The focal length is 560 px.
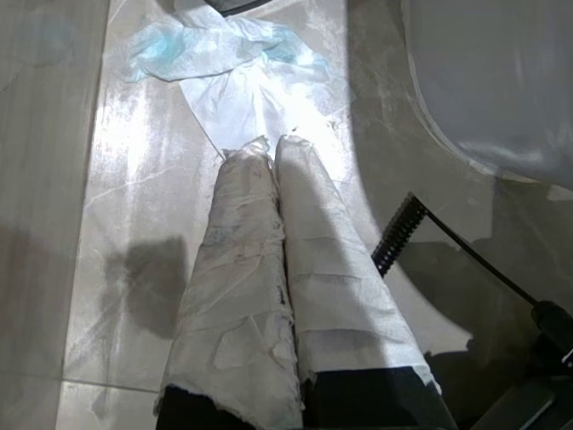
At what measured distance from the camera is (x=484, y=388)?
69.6 cm

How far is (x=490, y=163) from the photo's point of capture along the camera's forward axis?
26.49 inches

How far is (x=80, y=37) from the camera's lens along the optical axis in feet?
1.715

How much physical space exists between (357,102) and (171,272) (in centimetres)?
29.7

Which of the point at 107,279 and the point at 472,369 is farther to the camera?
the point at 472,369

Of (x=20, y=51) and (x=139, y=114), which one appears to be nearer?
(x=20, y=51)

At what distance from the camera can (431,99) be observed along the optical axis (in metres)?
0.661

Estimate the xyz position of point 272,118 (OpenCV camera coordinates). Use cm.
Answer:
(-1.5, -11.2, 63.8)

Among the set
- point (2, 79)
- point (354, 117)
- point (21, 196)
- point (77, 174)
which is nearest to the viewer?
point (2, 79)

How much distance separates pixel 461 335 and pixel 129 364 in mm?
390

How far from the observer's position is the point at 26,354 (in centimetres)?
48.1

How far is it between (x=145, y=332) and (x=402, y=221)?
1.066ft

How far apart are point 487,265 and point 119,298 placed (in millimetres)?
431

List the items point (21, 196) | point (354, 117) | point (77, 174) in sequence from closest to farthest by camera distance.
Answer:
point (21, 196) → point (77, 174) → point (354, 117)

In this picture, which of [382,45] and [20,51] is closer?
[20,51]

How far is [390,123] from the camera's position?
0.678 m

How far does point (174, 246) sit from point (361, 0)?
1.215 ft

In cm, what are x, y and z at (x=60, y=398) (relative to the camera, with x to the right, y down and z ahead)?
(-25.6, 20.9, 61.5)

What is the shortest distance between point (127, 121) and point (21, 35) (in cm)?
23.4

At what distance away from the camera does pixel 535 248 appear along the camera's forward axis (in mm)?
702

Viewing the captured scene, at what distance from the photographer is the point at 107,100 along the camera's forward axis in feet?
2.000

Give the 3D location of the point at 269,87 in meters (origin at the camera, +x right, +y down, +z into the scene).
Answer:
(-0.018, -0.149, 0.639)

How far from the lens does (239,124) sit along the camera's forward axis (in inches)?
24.69
